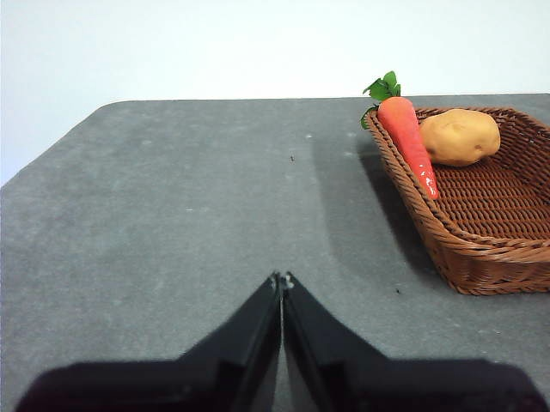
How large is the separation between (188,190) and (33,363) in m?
0.223

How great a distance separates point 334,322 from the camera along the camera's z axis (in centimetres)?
9.5

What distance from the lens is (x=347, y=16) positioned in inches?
26.77

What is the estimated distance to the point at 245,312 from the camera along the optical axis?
100 millimetres

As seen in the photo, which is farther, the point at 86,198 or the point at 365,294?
the point at 86,198

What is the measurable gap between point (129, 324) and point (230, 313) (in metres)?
0.069

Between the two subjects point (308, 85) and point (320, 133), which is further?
point (308, 85)

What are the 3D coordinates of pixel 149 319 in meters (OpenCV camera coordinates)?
(-0.092, 0.079, 0.271)

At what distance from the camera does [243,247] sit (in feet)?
1.114

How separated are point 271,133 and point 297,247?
0.918 feet

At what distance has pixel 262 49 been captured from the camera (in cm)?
70.0

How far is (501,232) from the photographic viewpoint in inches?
13.42

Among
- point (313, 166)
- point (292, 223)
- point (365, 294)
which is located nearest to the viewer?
point (365, 294)

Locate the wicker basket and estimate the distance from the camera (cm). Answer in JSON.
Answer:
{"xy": [481, 248], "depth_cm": 23.9}

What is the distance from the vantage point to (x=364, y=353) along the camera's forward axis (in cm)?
8.0

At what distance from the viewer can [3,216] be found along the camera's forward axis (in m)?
0.383

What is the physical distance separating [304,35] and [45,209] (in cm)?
50.9

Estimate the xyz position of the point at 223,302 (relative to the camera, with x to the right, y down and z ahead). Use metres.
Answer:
(-0.043, 0.070, 0.284)
